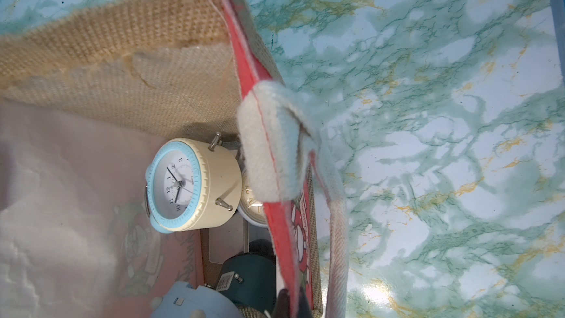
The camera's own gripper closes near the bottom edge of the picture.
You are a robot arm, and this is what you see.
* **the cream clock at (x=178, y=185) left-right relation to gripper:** Left.
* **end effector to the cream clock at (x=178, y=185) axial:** 11.1 cm.
